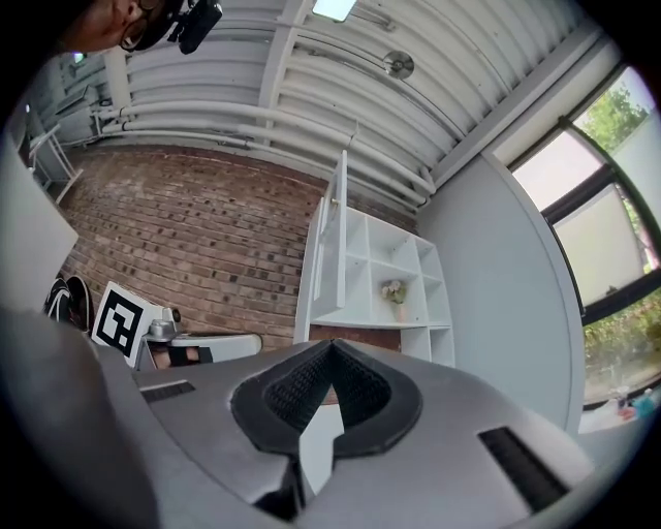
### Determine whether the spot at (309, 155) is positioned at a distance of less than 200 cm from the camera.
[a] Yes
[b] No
a

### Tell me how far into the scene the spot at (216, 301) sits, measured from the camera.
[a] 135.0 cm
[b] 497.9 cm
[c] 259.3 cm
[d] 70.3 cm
d

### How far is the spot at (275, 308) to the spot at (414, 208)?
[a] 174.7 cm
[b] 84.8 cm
a

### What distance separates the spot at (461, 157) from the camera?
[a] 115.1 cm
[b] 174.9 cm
a

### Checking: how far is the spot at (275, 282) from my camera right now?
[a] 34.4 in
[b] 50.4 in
a

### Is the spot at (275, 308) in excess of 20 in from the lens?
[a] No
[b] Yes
b

